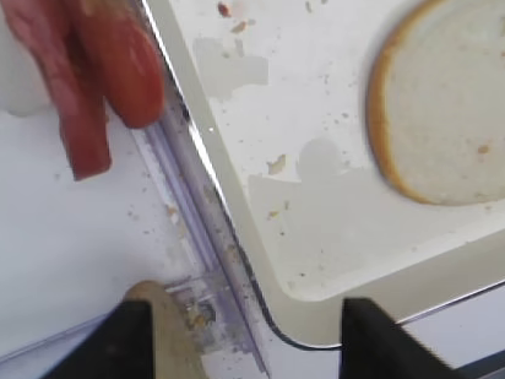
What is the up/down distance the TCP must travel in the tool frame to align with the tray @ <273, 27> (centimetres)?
up 4.9
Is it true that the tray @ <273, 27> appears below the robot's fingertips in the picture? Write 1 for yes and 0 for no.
0
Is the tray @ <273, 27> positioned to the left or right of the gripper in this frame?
right
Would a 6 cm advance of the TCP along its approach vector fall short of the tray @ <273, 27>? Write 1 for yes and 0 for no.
1
